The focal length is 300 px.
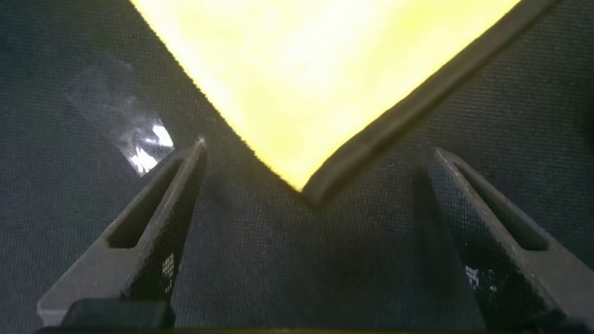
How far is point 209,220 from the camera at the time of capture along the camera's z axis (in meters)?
0.146

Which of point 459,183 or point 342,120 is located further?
point 342,120

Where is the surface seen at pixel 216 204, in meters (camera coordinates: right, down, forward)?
(-0.038, 0.017, 0.146)

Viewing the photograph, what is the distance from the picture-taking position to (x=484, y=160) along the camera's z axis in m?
0.139

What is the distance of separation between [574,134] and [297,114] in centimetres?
12.7

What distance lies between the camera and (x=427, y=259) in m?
0.143

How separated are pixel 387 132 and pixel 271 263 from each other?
8.2 cm

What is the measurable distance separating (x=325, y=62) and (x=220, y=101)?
5.1 centimetres

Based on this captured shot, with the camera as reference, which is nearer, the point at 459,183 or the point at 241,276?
the point at 459,183

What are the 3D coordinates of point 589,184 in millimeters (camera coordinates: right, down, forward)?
(136, 6, 137)

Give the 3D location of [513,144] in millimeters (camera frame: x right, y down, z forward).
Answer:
(101, -12, 138)

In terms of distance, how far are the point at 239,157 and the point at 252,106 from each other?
25 millimetres

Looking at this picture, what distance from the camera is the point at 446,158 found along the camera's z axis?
11.4cm

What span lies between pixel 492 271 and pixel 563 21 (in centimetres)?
12.5

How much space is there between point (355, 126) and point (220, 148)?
0.210 feet

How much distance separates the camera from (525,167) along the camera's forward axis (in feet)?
0.454

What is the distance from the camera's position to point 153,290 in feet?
0.261

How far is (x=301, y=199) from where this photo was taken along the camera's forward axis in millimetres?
144

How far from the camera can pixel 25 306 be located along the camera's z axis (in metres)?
0.154

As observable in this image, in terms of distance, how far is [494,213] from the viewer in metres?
0.092

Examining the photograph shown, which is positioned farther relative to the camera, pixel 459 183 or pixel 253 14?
pixel 253 14
